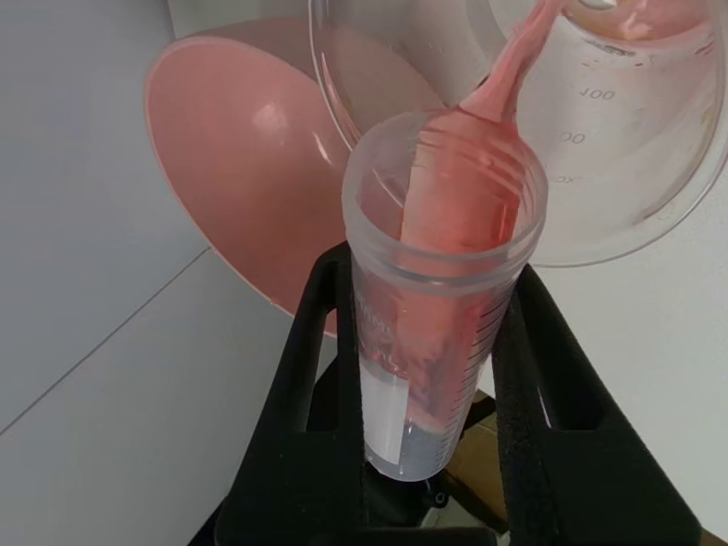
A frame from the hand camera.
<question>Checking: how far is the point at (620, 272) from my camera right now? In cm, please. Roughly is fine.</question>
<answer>25 cm</answer>
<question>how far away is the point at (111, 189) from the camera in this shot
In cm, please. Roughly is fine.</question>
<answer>33 cm</answer>
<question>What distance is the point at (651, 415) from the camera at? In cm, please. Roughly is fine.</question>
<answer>30 cm</answer>
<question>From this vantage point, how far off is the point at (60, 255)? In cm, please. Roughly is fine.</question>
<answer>32 cm</answer>
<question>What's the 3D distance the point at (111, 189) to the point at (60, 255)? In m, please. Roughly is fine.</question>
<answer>0.05 m</answer>
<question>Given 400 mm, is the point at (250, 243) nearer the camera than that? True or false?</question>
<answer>True</answer>
